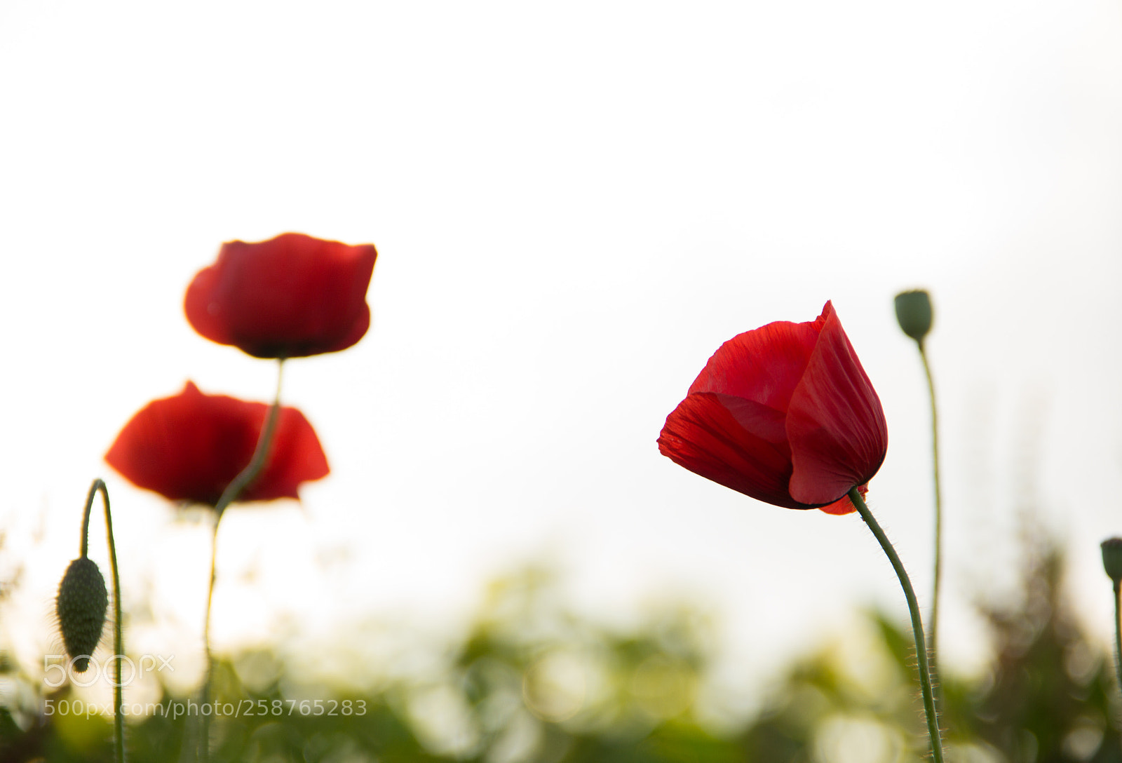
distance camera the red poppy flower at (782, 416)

265 mm.

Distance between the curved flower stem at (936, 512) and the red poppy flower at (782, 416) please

41 mm.

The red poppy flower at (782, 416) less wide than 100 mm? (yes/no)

Yes.

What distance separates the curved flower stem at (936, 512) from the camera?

273 mm.

